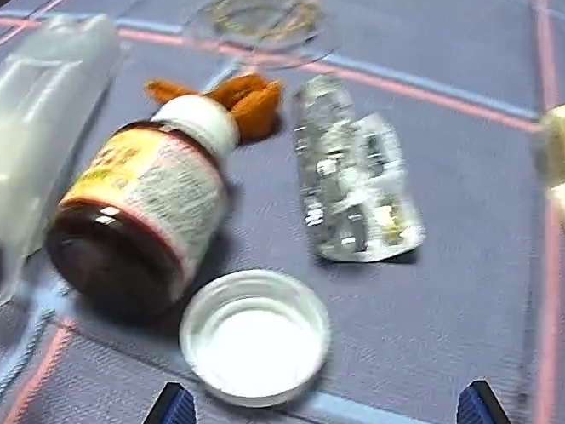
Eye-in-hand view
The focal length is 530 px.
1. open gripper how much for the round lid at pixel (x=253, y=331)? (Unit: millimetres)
The true width of the round lid at pixel (x=253, y=331) is 41 mm.
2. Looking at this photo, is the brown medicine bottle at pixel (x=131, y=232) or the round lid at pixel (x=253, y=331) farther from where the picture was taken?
Of the brown medicine bottle at pixel (x=131, y=232) and the round lid at pixel (x=253, y=331), the more remote from the camera is the round lid.
